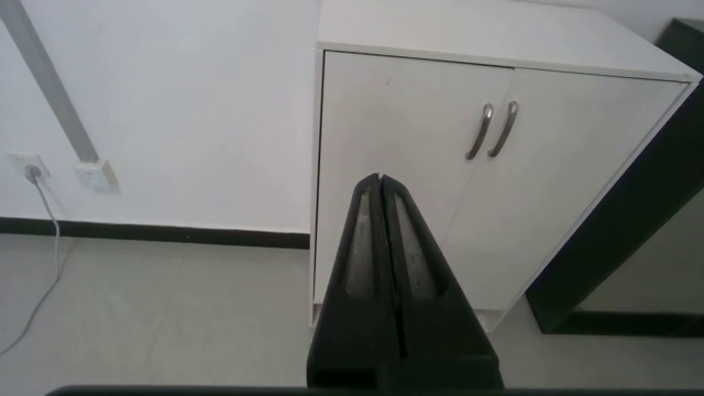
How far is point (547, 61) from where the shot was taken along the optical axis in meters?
0.35

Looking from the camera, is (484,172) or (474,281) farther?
(474,281)

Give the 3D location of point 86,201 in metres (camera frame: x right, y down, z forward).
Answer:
(-0.565, 0.001, 0.763)

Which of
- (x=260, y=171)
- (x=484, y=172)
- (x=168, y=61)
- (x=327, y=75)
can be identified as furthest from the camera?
(x=260, y=171)

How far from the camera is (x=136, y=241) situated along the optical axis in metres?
0.84

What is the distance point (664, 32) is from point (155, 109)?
0.82 m

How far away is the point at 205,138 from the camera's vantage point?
0.66m

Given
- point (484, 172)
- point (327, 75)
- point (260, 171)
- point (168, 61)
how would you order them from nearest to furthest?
point (327, 75) < point (484, 172) < point (168, 61) < point (260, 171)

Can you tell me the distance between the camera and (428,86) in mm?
357

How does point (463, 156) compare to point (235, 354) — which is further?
point (235, 354)

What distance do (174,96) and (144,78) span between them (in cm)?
4.9

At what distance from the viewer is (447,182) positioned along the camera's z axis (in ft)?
1.48

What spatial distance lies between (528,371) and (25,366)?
96.9cm

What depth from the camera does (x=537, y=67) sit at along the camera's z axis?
35.1 cm

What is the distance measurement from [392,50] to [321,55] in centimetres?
6.4

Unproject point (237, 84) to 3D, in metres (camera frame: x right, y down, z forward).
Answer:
(-0.184, -0.191, 0.585)

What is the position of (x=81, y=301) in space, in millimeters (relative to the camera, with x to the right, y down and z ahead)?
(-556, 208, 737)

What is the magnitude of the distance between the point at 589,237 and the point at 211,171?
0.72 meters

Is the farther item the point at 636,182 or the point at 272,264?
the point at 272,264

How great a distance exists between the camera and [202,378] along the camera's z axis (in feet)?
2.17

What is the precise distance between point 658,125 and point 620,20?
24.4cm

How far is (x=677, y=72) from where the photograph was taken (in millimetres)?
365

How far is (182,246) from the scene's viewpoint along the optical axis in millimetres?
844
